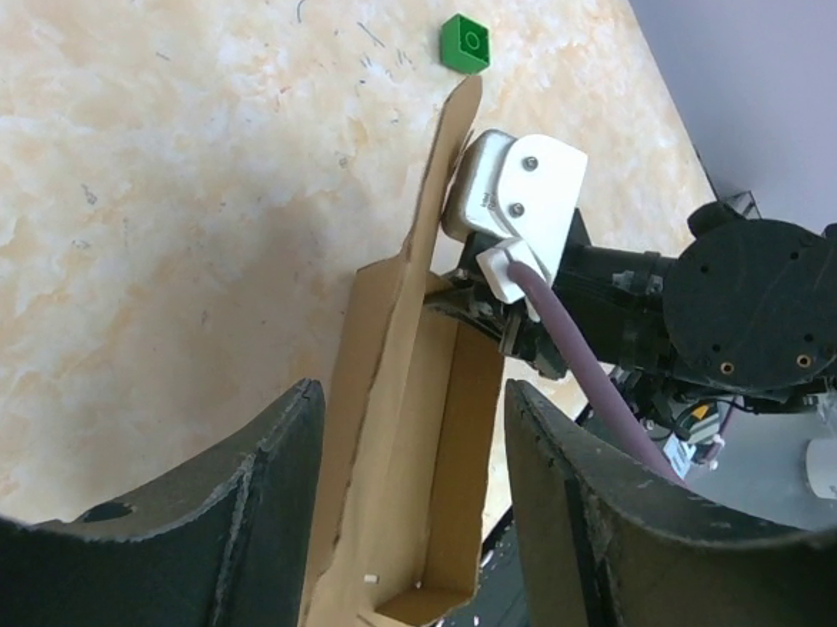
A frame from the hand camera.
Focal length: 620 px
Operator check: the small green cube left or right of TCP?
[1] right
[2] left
1
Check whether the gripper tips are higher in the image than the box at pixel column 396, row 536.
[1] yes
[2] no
1
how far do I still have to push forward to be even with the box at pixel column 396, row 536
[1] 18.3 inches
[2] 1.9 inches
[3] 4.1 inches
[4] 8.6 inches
2
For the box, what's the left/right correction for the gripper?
0.4 inches left.
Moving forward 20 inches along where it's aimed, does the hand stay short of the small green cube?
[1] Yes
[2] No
2
